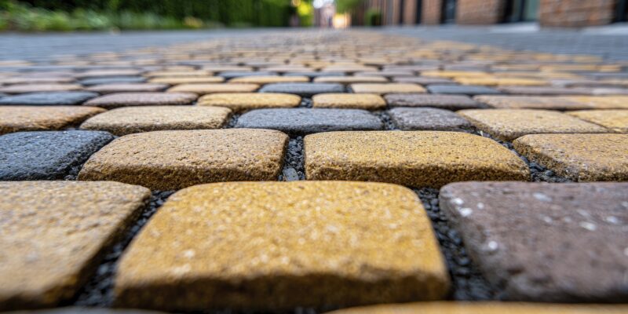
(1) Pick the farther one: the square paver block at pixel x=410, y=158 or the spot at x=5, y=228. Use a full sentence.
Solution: Between the square paver block at pixel x=410, y=158 and the spot at x=5, y=228, the more distant from the lens is the square paver block at pixel x=410, y=158.
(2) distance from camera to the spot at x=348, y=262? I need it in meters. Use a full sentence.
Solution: The estimated depth of the spot at x=348, y=262 from the camera is 0.219m.
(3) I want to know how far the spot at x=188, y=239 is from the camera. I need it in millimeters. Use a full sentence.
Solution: The spot at x=188, y=239 sits 235mm from the camera.
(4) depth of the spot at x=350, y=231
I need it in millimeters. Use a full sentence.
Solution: In this image, the depth of the spot at x=350, y=231 is roughly 240mm.
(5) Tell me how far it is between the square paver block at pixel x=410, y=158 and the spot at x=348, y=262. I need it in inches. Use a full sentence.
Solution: Going straight from the square paver block at pixel x=410, y=158 to the spot at x=348, y=262 covers 5.5in.
